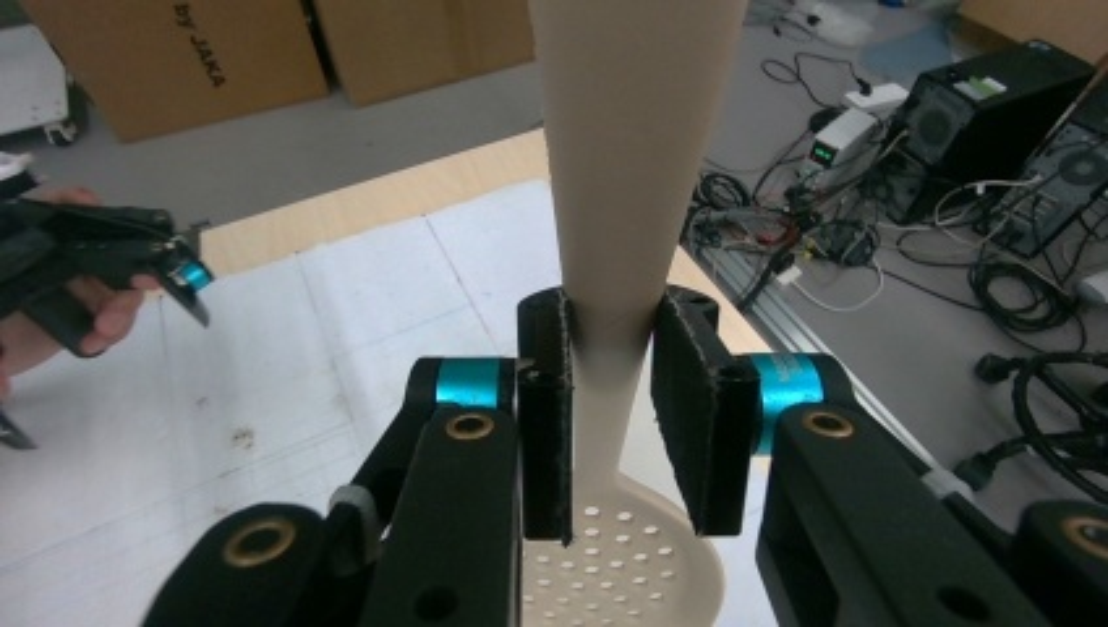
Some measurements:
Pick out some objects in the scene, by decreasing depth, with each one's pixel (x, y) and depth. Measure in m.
- black cable: [774, 69], 1.974 m
- white power strip: [884, 97], 1.754 m
- cardboard box: [380, 50], 1.717 m
- cardboard box: [150, 69], 1.572 m
- black cable: [714, 192], 1.516 m
- black cable: [782, 257], 1.404 m
- black cable: [1049, 309], 1.319 m
- black cable: [1059, 461], 0.992 m

